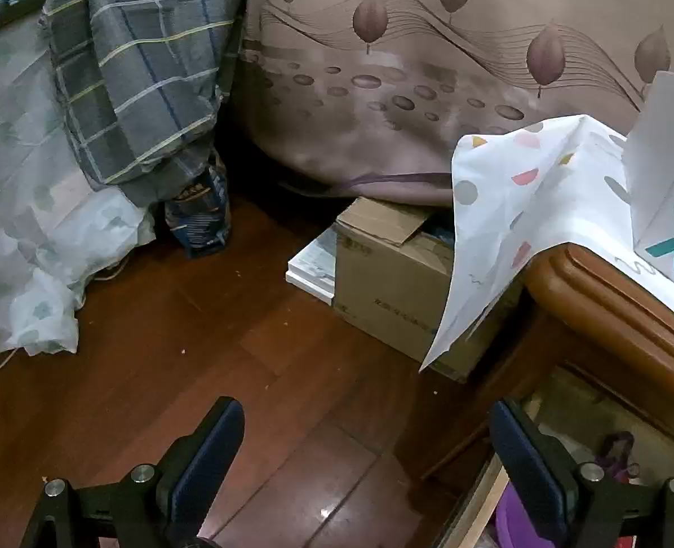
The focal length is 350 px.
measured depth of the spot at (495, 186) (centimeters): 40.1
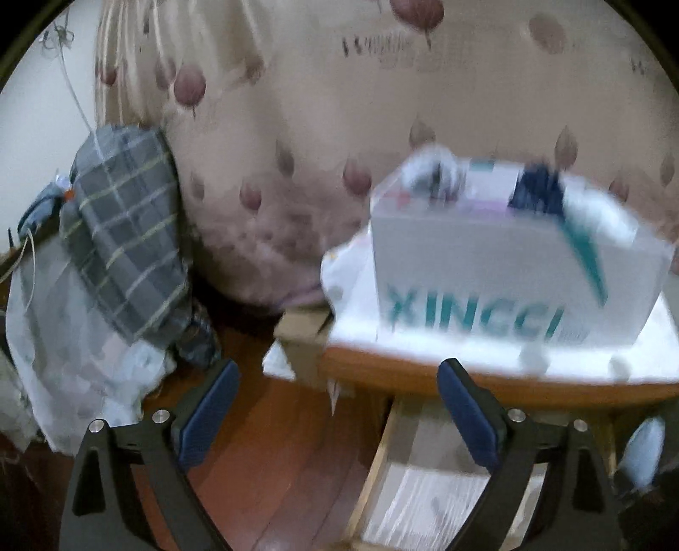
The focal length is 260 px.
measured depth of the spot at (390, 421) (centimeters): 30.7
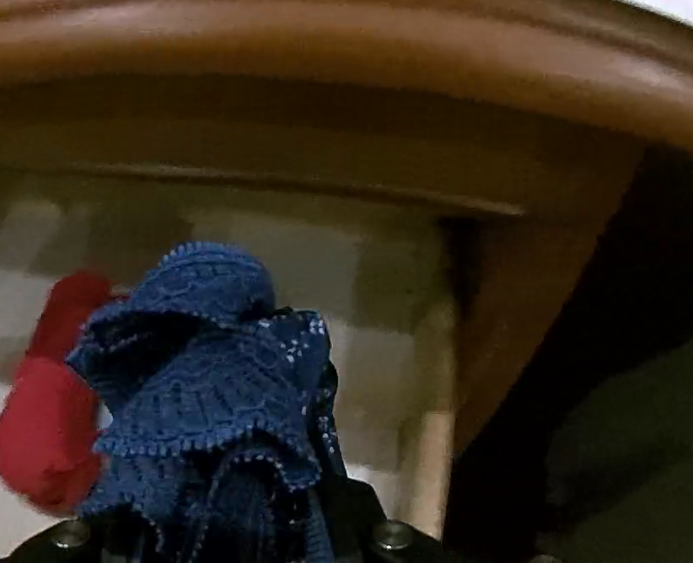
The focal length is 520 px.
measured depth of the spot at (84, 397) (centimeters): 21.9
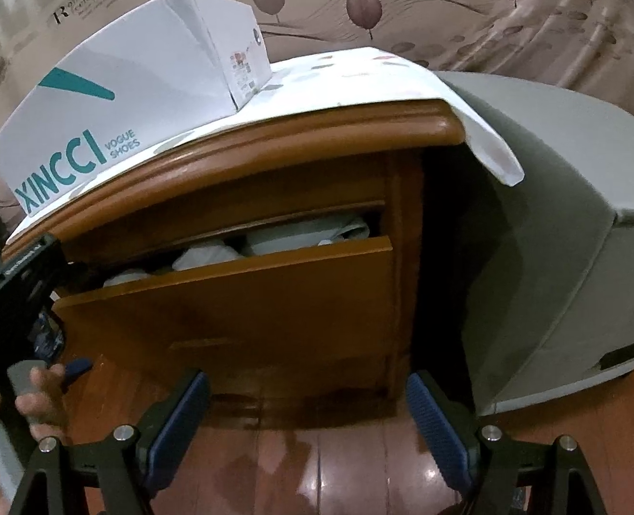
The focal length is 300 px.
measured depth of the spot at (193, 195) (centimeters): 20.0
